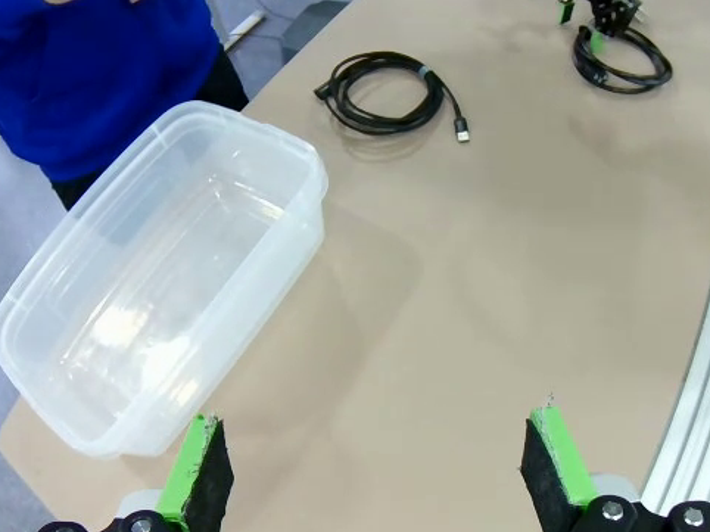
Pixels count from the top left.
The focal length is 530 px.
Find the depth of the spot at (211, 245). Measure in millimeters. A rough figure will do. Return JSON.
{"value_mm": 563}
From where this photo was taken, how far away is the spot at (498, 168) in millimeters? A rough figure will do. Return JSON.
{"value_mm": 572}
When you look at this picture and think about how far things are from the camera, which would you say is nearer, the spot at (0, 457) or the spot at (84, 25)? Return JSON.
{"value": "spot at (84, 25)"}
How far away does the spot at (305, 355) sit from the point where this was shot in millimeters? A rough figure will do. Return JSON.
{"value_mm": 499}
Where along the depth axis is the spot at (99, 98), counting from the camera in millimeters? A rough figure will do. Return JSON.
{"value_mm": 618}
